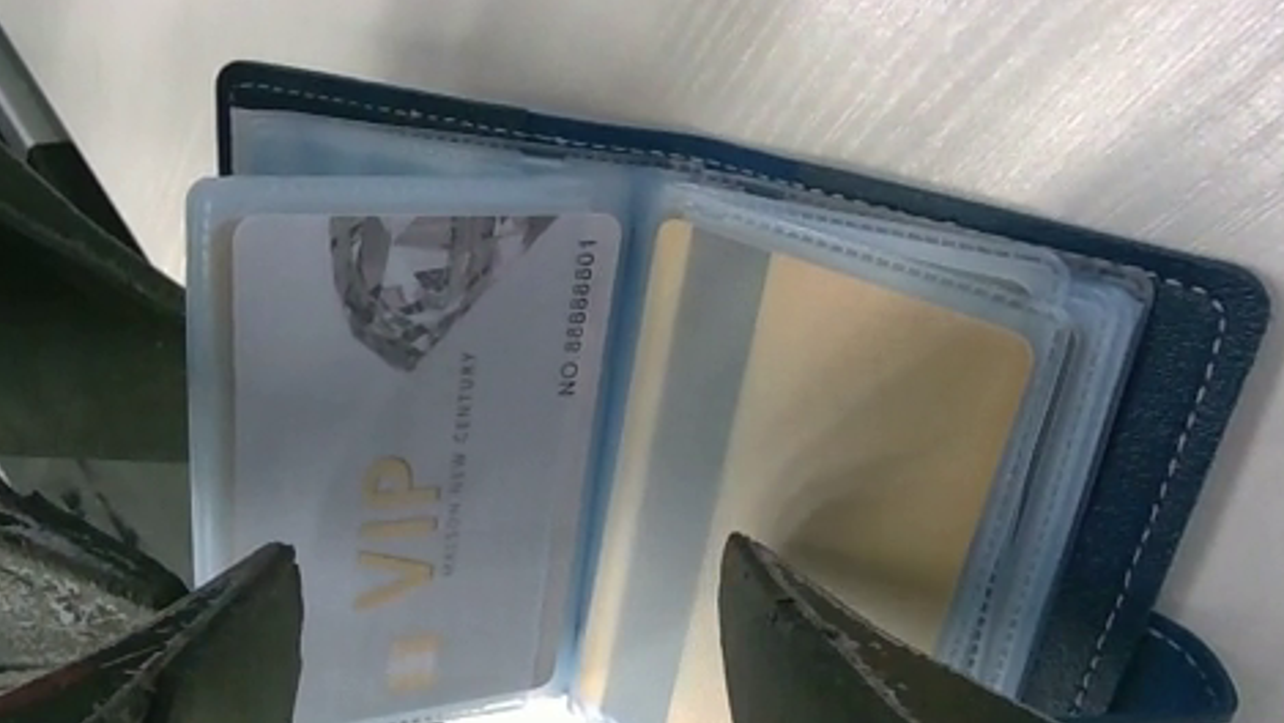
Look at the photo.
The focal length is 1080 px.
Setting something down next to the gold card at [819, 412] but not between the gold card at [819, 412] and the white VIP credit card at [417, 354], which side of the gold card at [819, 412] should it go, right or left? right
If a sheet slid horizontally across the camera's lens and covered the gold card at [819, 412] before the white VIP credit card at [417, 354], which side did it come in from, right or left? right
